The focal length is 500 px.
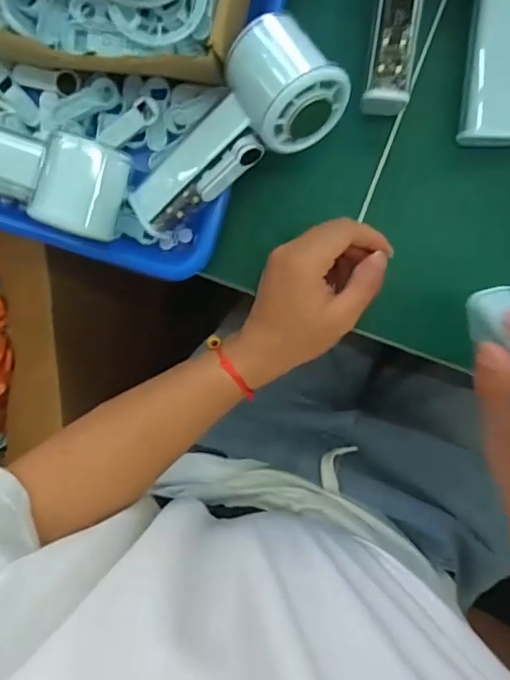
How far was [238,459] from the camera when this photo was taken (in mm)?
447

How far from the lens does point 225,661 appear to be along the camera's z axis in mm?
199

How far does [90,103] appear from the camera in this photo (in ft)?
1.128

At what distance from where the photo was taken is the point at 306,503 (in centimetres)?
41.4

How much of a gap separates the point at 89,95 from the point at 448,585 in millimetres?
488

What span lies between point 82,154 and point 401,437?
347 mm

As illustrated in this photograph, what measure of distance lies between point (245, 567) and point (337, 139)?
0.334 metres

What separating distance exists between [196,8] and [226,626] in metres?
0.322

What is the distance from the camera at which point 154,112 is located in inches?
13.43

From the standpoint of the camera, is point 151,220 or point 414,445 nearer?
point 151,220

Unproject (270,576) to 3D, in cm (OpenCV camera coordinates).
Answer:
(0.8, 12.7, 27.3)

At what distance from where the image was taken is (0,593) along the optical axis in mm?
211

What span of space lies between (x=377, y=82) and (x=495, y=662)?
34.8 centimetres

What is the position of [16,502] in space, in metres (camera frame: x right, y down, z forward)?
(-0.128, 0.087, 0.269)

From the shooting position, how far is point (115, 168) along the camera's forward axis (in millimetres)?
321

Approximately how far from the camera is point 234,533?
31.8 cm

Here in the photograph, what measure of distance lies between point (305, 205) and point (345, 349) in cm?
14.6

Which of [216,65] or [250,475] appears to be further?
[250,475]

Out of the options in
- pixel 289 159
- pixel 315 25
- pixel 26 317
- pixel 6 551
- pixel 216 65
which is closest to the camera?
pixel 6 551

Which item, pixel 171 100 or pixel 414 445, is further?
pixel 414 445

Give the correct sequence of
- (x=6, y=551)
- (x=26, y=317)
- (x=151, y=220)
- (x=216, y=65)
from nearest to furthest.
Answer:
(x=6, y=551), (x=216, y=65), (x=151, y=220), (x=26, y=317)

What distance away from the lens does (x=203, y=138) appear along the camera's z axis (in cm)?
31.0

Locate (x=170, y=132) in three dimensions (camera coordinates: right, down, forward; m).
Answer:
(-0.061, -0.149, 0.347)
